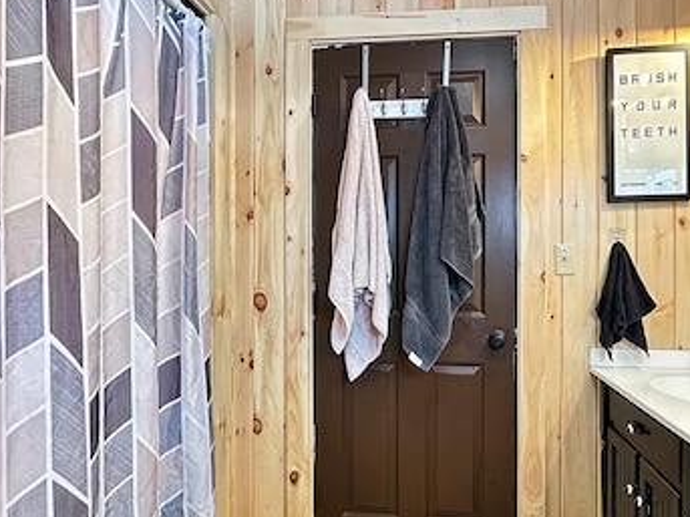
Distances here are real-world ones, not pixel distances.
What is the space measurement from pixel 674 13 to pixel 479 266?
114 cm

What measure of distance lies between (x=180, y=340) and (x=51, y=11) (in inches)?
38.8

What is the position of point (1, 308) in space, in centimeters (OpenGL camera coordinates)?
(-68, -10, -122)

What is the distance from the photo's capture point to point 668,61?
2162mm

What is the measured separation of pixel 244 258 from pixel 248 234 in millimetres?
97

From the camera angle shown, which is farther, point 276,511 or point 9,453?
point 276,511

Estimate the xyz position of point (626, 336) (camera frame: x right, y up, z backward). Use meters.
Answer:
(1.01, -0.29, -2.09)

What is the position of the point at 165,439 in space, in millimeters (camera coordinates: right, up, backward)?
(-562, -577, -1893)

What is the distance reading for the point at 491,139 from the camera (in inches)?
89.9

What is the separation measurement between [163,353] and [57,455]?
581 mm

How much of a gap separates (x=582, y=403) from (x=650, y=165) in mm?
898

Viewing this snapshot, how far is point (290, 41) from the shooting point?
2.45 metres

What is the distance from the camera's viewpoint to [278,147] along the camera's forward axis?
242cm

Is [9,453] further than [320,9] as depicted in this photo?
No

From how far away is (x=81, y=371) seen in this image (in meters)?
1.37

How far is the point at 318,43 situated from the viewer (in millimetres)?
2431

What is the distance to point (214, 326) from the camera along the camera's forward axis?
2.29 metres

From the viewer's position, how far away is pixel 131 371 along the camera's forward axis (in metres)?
1.64

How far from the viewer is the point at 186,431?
201 centimetres

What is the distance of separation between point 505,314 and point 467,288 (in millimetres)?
206
